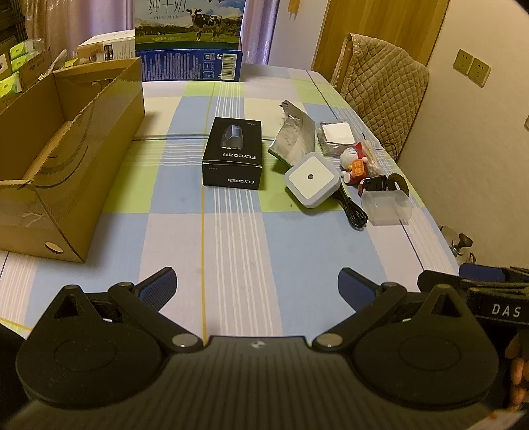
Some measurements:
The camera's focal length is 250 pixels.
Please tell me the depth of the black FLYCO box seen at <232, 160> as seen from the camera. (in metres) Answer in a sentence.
It's 0.312 m away.
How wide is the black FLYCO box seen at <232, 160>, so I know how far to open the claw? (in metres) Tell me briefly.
Just about 0.077 m.
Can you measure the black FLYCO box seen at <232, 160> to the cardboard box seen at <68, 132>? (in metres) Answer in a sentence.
My estimate is 0.201 m.
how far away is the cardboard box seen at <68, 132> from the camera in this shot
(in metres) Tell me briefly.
Approximately 0.179 m.
